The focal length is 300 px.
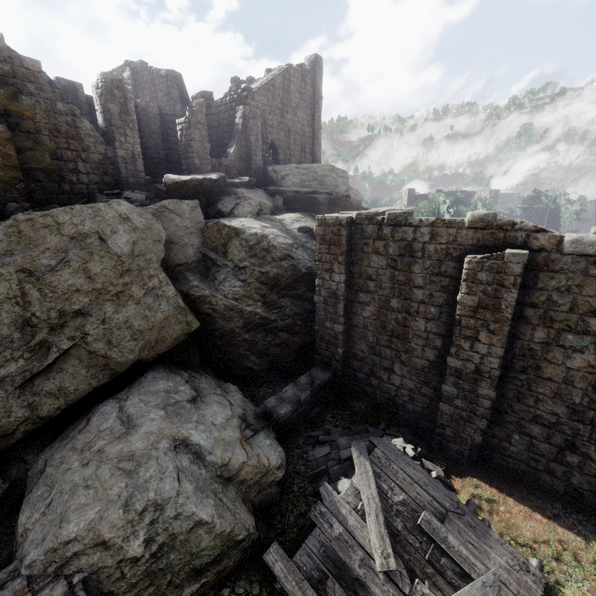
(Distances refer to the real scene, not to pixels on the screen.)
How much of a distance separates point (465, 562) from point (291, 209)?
19.2 m

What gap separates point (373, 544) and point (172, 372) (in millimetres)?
8313

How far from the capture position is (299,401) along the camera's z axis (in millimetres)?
10352

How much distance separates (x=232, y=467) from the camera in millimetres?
7516

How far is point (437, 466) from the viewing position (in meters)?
8.99

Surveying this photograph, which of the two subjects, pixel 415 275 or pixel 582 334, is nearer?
pixel 582 334

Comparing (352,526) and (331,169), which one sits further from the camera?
(331,169)

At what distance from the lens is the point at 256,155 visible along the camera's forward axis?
75.2 ft

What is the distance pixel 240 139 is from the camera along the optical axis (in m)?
21.8

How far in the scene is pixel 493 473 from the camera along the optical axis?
9.18 m

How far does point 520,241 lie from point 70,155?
1787 centimetres

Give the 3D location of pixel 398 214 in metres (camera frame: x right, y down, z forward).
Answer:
(3.09, -2.57, 9.20)

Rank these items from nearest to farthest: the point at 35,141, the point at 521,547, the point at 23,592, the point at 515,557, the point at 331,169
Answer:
the point at 23,592
the point at 515,557
the point at 521,547
the point at 35,141
the point at 331,169

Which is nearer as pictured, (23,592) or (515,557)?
(23,592)

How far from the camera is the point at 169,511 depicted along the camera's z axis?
5.95m

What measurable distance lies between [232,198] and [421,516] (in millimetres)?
16637

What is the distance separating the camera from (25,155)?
40.3ft

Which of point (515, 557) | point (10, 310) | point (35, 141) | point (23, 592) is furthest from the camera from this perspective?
point (35, 141)

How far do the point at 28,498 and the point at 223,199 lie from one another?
1429 centimetres

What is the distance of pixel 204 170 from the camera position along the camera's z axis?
19.2 metres

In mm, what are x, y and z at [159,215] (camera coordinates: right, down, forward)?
(-6000, -3576, 12930)

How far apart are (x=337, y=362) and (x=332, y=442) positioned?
308 centimetres

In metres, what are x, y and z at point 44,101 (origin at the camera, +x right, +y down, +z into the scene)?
(-10.70, -8.27, 12.57)
